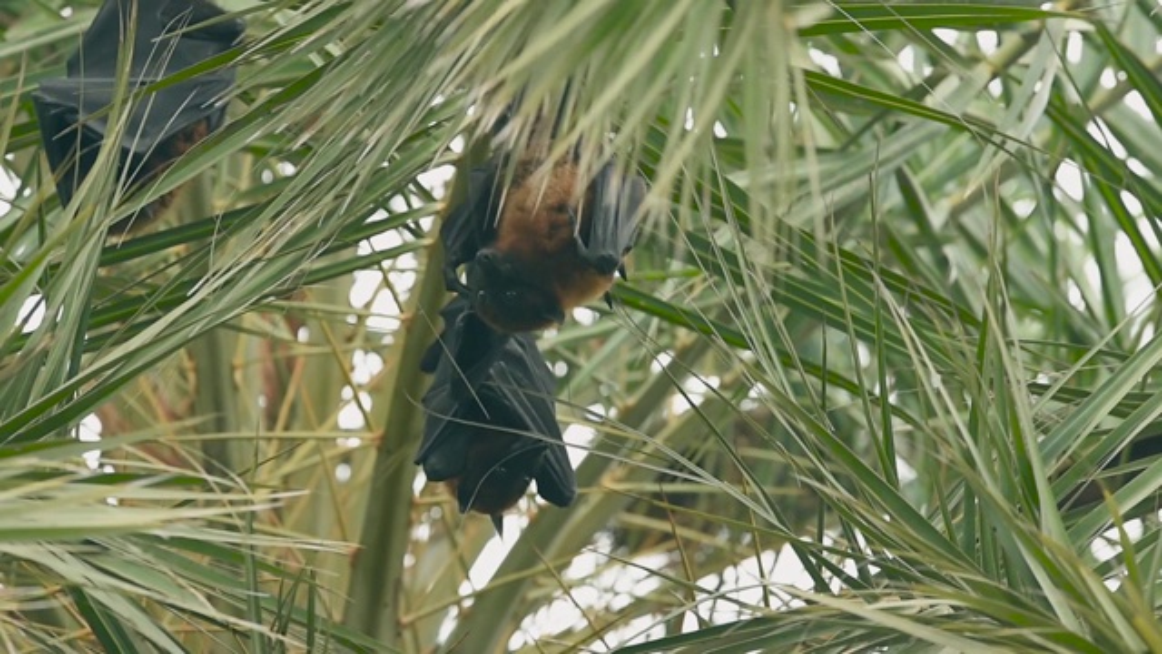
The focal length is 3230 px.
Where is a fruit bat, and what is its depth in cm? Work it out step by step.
Position in the image: (491, 418)
Edge pixels: (454, 298), (514, 504)
Apparent size = sqrt((514 - 454)^2 + (504 - 298)^2) = 215 px
Physical size ≈ 21.0 cm
Distance from the camera = focal length * physical size / apparent size = 3230 * 21.0 / 215 = 315.5 cm
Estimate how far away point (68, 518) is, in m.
2.199
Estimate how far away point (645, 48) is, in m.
2.174
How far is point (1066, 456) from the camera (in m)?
2.655
